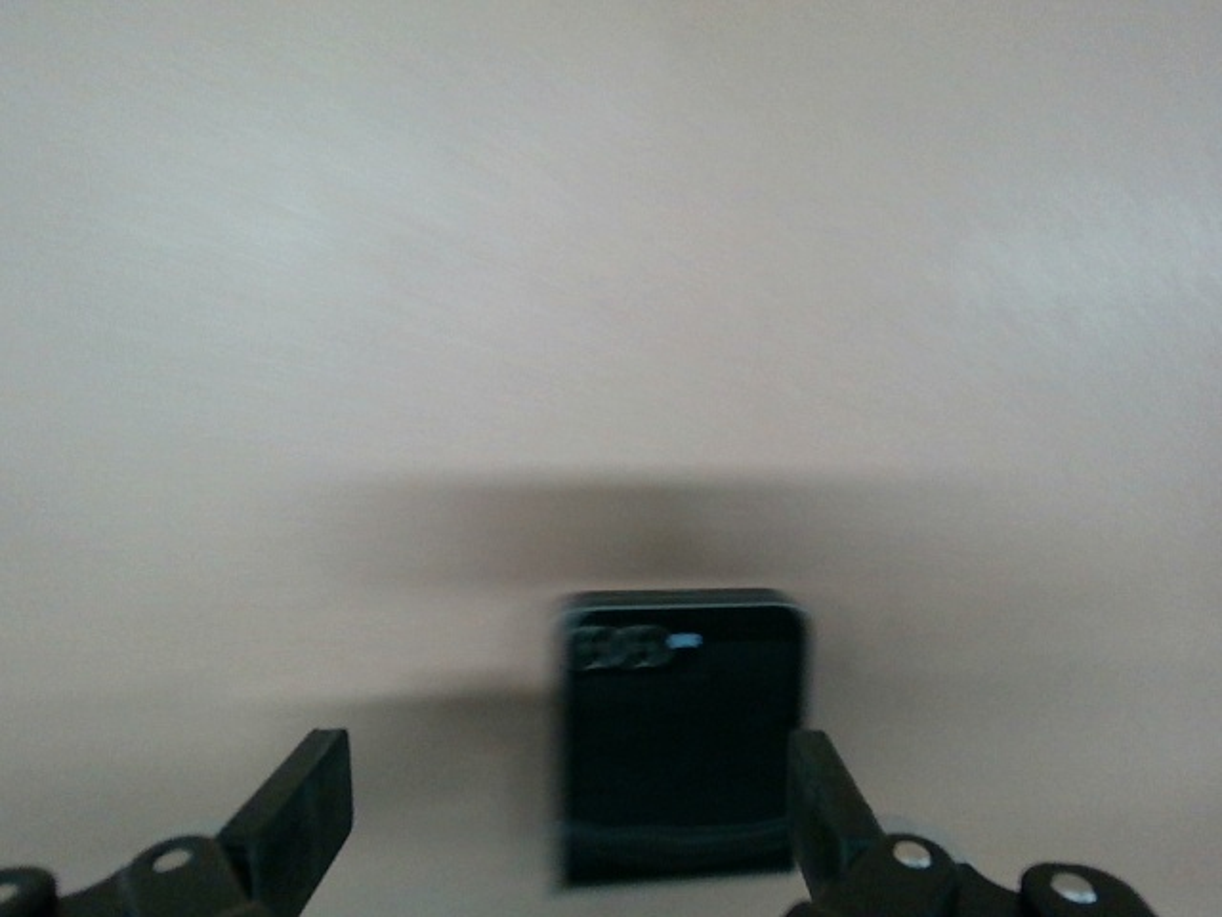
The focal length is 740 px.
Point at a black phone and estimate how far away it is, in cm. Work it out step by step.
Location: (680, 696)
Endpoints: (681, 592), (685, 876)
Span in pixels = √((685 − 681)² + (876 − 592)²) = 284 px
Actual span ≈ 8.1 cm
Distance from the camera = focal length × actual span ÷ span in pixels = 740 × 8.1 ÷ 284 = 21.1 cm
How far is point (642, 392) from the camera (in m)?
0.208
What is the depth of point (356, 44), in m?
0.188
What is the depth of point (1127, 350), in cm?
22.6
